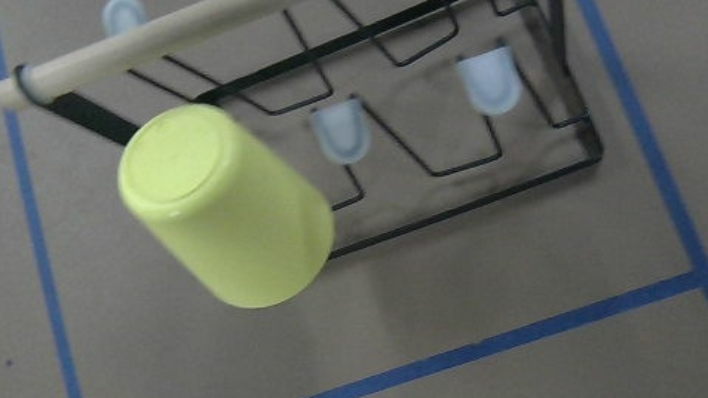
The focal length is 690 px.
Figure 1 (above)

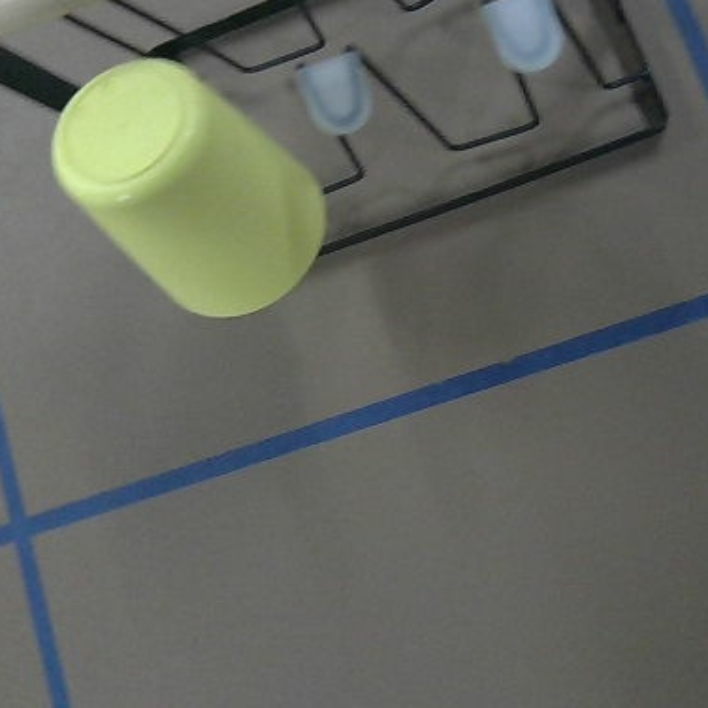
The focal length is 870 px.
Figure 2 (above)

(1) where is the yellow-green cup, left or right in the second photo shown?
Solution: left
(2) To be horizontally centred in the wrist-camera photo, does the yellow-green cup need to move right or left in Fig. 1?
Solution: right
